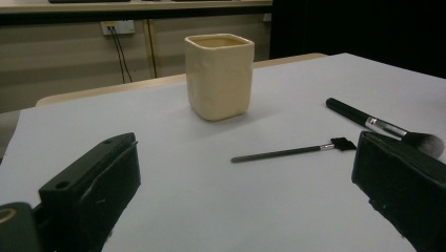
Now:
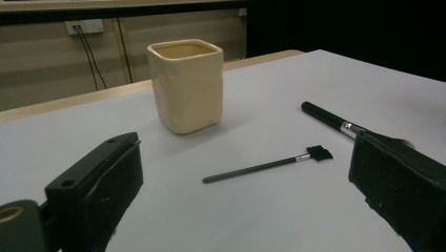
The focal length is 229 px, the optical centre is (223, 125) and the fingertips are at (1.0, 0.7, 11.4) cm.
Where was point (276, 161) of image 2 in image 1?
[300, 148]
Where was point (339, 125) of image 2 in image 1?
[363, 120]
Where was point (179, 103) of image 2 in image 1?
[211, 90]
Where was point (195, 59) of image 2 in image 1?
[228, 49]
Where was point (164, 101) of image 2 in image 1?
[197, 88]
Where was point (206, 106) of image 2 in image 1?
[236, 95]
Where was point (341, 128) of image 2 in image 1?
[365, 123]
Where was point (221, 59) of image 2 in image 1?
[252, 51]
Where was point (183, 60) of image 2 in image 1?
[218, 49]
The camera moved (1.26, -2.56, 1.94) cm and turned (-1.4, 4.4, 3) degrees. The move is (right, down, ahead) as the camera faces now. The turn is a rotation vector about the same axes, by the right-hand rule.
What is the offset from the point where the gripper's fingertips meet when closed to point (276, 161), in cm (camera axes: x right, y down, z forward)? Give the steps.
In image 1: (300, 148)
Lens distortion: small
With the camera's turn undone = (300, 148) rotated by (1.4, -4.4, -3) degrees = (282, 138)
Disparity in y = 138 - 161 = -23 px
Pixels from centre = 138 - 125 = 13 px
Depth = (focal length · move down - pixels from centre · move ahead) / disparity = (229 · (-2.56) - 13 · 1.94) / (-23) = (-586.24 - 25.22) / (-23) = -611.46 / (-23) = 26.6 cm
Right of the camera = (x - centre x) · depth / focal length = (276 - 223) · 26.6 / 229 = 6.2 cm
Down from the camera = (y - centre y) · depth / focal length = (161 - 125) · 26.6 / 229 = 4.2 cm
From the fingertips = (right, down, depth) - fingertips = (6.2, 4.2, 26.6) - (1.0, 0.7, 11.4) = (5.2, 3.5, 15.2) cm
Between the fingers? no
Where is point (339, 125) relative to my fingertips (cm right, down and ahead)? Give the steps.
In image 1: (363, 120)
Lens distortion: small
With the camera's turn undone = (363, 120) rotated by (1.4, -4.4, -3) degrees = (339, 108)
Disparity in y = 108 - 125 = -17 px
Pixels from centre = 108 - 125 = -17 px
Depth = (focal length · move down - pixels from centre · move ahead) / disparity = (229 · (-2.56) - (-17) · 1.94) / (-17) = (-586.24 - (-32.98)) / (-17) = -553.26 / (-17) = 32.5 cm
Right of the camera ≈ 16.6 cm
Down from the camera ≈ -0.1 cm
From the fingertips = (right, down, depth) - fingertips = (16.6, -0.1, 32.5) - (1.0, 0.7, 11.4) = (15.6, -0.8, 21.1) cm
Between the fingers? no
